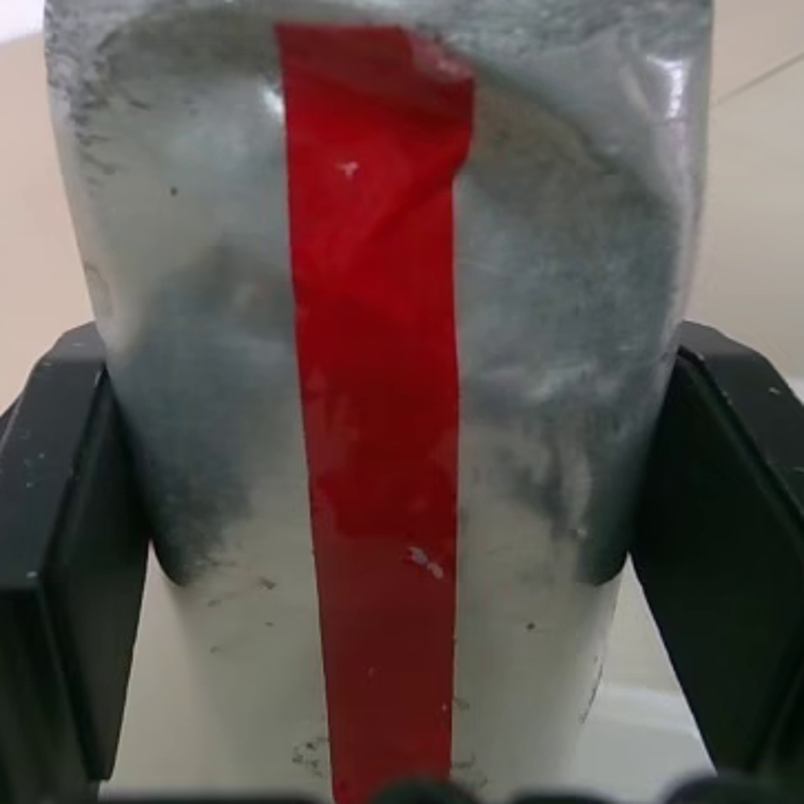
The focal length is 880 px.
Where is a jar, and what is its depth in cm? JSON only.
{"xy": [370, 306], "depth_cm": 6.1}
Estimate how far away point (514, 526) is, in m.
0.071
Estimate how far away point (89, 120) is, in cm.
6.3
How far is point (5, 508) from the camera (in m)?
0.065
